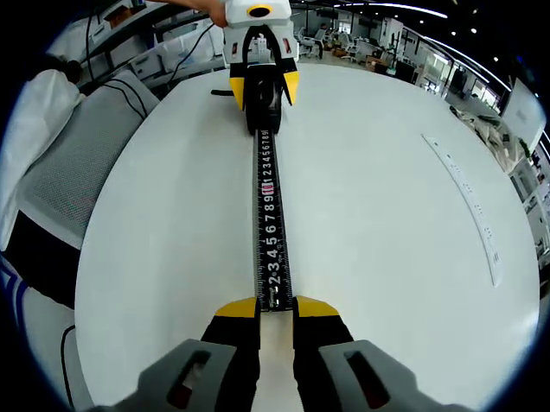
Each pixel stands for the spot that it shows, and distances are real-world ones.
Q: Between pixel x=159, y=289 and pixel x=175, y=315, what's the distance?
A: 2.8 centimeters
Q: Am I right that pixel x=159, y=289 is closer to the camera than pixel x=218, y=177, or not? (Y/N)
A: Y
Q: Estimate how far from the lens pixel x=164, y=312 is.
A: 11.4 centimeters
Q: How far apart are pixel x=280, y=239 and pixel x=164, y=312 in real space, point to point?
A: 11.8 centimeters
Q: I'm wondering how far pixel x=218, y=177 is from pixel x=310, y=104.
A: 21.1 centimeters
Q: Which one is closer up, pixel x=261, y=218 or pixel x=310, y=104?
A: pixel x=261, y=218
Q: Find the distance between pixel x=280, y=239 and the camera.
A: 13.5 centimeters
